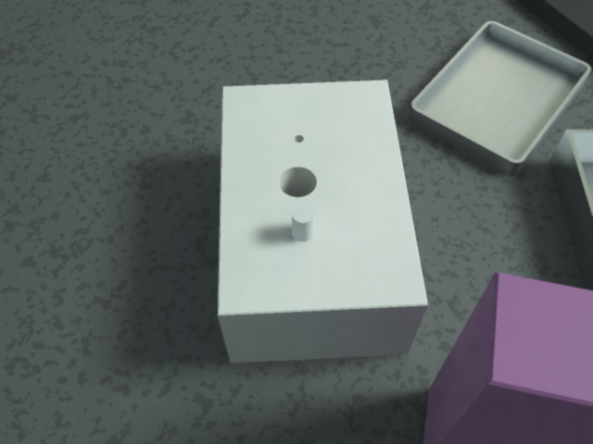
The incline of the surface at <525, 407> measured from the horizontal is 90°.
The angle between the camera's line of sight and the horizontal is 57°.
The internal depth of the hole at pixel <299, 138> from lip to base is 0.4 centimetres.
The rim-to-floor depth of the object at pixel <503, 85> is 0.9 centimetres.
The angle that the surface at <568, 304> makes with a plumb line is 90°.
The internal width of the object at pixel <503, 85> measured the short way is 5.9 centimetres.
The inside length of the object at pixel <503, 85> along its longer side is 8.1 centimetres.
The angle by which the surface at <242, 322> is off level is 90°.
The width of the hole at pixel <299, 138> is 0.4 centimetres.
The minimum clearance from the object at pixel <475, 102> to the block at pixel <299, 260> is 2.6 centimetres.
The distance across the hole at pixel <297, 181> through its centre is 1.5 centimetres.
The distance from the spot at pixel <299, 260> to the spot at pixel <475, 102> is 16.0 centimetres.
